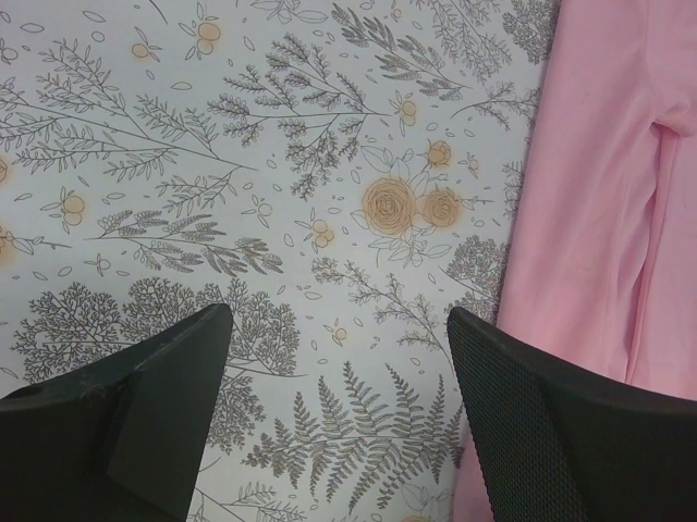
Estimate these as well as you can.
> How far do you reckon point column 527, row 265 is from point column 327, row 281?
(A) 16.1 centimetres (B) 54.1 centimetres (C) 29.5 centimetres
A
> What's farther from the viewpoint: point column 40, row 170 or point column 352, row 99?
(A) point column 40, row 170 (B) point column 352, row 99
B
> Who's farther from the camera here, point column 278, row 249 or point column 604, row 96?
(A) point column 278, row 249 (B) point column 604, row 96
B
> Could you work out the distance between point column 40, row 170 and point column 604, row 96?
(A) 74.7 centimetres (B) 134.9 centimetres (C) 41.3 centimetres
C
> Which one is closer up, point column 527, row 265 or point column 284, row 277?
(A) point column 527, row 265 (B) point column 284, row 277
B
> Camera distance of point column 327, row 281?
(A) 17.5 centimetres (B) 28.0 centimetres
B
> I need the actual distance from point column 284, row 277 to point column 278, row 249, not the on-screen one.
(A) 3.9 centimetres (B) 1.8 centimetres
B
